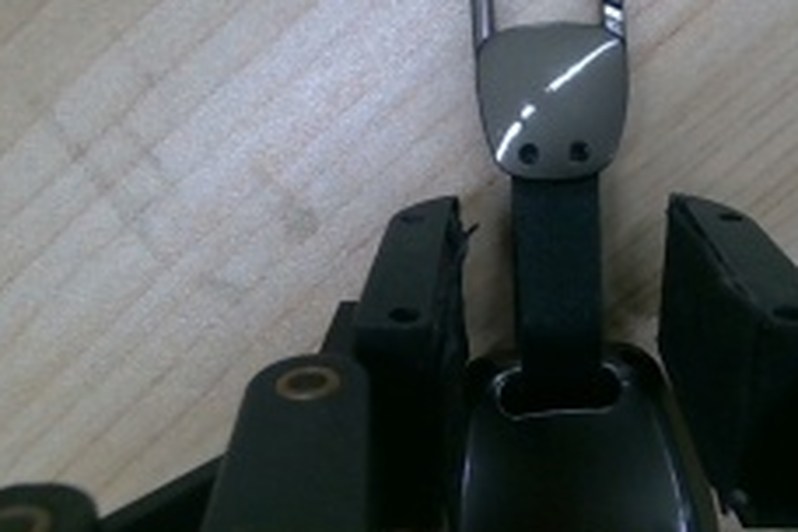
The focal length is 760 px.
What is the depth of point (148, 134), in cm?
11.5
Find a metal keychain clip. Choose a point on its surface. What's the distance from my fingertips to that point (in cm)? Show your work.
Where the fingertips would meet: at (551, 267), depth ≈ 11.4 cm
Metal keychain clip: at (551, 68), depth ≈ 10.0 cm
Ahead = object depth - fingertip depth = 10.0 - 11.4 = -1.4 cm
Right of the fingertips ≈ -0.1 cm
Down from the fingertips ≈ -2.7 cm
Total distance = √(ahead² + right² + down²) = √((-1.4)² + (-0.1)² + (-2.7)²) = 3.0 cm
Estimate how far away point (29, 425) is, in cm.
12.1
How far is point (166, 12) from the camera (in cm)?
11.2
